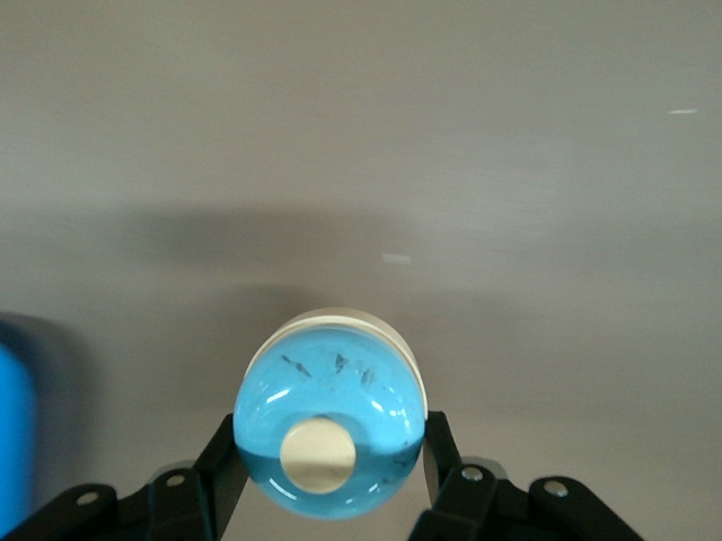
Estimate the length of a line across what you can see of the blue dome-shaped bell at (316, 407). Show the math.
True span ≈ 5.4 cm
Edge pixels: (242, 381), (421, 445)
Span in pixels = sqrt((421 - 242)^2 + (445 - 381)^2) = 190 px
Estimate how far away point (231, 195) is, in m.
0.235
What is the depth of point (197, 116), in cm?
23.0
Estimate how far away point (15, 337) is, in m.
0.244
